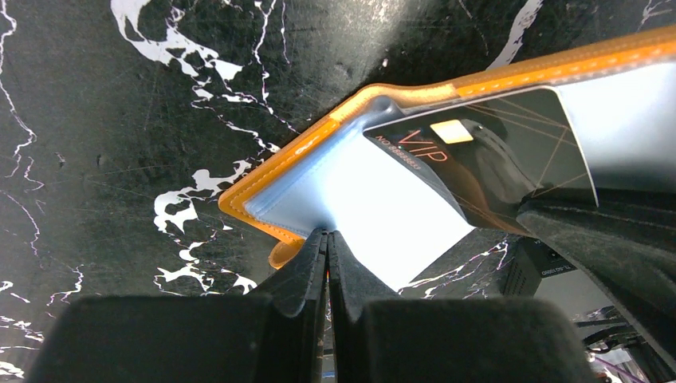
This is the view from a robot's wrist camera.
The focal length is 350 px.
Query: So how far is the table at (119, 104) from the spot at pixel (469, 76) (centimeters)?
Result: 9.5 cm.
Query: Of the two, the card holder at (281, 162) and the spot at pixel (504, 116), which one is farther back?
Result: The card holder at (281, 162).
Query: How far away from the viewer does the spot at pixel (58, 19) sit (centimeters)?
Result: 7.7 cm.
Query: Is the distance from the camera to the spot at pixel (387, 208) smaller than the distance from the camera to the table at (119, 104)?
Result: Nope.
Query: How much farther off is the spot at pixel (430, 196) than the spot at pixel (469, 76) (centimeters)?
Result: 5.2 cm.
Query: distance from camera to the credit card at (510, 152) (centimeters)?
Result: 10.1 cm.
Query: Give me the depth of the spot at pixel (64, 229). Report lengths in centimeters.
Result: 13.2 cm.
